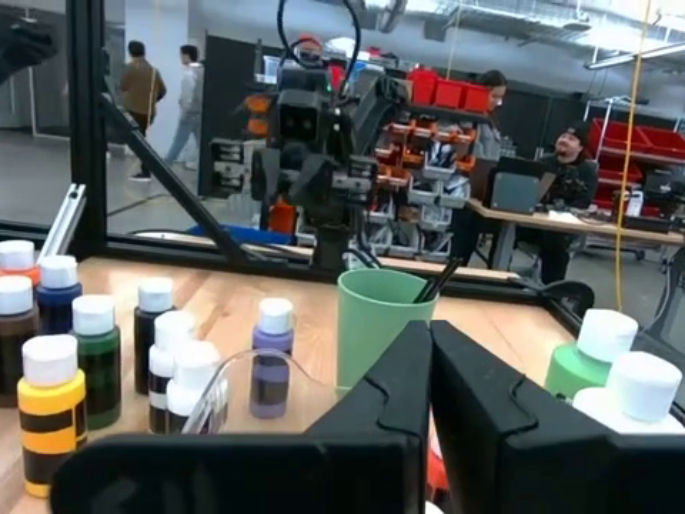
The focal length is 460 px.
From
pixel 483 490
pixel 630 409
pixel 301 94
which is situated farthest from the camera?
pixel 301 94

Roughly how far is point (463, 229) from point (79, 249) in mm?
1963

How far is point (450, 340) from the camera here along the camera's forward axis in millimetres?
90

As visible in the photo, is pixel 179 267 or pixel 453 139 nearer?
pixel 179 267

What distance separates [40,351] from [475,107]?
2139mm

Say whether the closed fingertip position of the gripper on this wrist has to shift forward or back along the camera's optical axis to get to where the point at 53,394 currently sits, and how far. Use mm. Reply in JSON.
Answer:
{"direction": "forward", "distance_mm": 180}

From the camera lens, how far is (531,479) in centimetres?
4.8

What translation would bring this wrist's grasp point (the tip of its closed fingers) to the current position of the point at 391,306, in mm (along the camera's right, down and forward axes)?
(17, 17, 235)

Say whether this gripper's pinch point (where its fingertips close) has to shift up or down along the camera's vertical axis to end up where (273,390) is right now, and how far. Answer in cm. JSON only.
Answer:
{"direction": "down", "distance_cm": 8.7}

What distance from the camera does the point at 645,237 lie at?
2.26 m

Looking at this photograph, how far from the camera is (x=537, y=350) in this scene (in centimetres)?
58.5

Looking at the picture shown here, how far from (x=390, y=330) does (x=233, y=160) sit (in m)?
0.27

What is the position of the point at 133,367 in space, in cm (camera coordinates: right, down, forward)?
(-19.4, 10.4, 45.2)

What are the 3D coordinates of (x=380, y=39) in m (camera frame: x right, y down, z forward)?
(0.383, -2.150, 4.591)

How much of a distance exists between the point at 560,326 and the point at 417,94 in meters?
1.67

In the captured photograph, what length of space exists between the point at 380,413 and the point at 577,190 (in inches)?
115.06

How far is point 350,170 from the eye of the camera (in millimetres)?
518

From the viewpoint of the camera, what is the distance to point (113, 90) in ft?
2.25

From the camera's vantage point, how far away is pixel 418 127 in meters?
2.15

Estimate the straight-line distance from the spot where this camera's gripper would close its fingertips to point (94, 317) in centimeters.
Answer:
30.9

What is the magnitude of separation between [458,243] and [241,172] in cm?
203.2

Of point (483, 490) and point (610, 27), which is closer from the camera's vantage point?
point (483, 490)

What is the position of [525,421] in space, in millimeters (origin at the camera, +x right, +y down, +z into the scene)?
(24, 21, 58)

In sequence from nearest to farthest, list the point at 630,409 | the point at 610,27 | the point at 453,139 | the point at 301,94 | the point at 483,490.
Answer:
the point at 483,490, the point at 630,409, the point at 301,94, the point at 453,139, the point at 610,27

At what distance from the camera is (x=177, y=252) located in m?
0.74

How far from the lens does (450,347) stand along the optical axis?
3.38 inches
